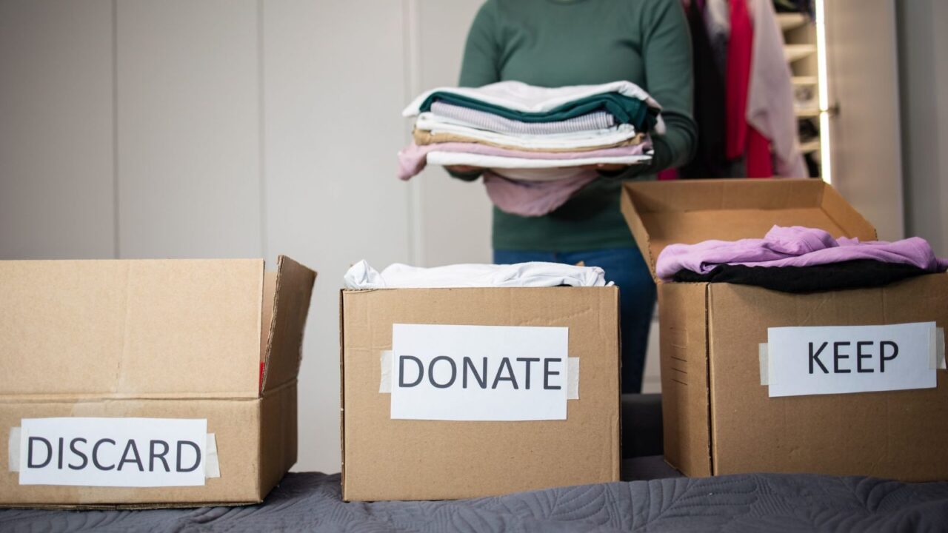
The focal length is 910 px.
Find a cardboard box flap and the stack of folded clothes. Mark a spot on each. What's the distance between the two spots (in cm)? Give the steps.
Cardboard box flap: pixel (732, 212), depth ~ 156.6 cm
Stack of folded clothes: pixel (531, 137), depth ~ 150.7 cm
Offset in the image plane ~ 36.8 cm
Depth offset = 156.6 - 150.7 = 5.9 cm
Distance = sqrt(offset in the image plane**2 + depth offset**2) = sqrt(36.8**2 + 5.9**2) = 37.3 cm
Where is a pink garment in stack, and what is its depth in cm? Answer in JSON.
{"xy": [419, 155], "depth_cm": 155.7}
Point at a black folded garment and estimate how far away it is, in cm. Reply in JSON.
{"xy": [809, 276], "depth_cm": 118.7}
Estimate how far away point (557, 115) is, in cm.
150.1
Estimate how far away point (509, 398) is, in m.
1.182
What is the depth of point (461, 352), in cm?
118.3
